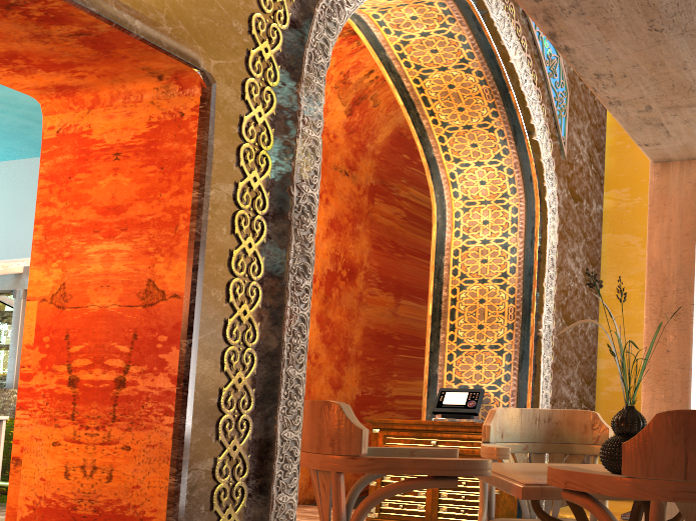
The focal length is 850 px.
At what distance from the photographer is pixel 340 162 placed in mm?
11012

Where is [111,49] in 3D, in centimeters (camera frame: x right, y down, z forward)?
(-104, -93, 422)

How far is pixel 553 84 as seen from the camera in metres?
8.42

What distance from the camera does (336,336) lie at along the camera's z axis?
35.4 feet

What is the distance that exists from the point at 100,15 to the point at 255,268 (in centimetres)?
136

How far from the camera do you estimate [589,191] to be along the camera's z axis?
30.7 feet

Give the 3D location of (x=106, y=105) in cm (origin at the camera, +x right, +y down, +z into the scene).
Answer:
(-120, -77, 476)

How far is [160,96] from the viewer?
456 cm

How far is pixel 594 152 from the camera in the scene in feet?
31.3

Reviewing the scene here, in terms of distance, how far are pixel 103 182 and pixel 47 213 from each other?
401 millimetres

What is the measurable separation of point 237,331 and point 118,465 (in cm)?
83

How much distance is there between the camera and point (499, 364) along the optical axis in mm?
7969

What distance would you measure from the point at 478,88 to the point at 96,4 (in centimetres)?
439

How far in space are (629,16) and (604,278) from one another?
23.7 ft

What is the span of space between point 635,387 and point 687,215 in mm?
1606

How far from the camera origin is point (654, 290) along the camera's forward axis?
4.15m

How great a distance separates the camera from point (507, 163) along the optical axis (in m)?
8.07

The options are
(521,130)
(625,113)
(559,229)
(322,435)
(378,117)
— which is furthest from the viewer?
(378,117)

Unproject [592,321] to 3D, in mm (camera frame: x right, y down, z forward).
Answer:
(786, 193, 2673)

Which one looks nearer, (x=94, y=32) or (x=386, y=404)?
(x=94, y=32)

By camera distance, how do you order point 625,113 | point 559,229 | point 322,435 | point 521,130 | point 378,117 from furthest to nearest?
1. point 378,117
2. point 559,229
3. point 521,130
4. point 625,113
5. point 322,435

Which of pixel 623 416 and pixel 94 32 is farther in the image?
pixel 94 32
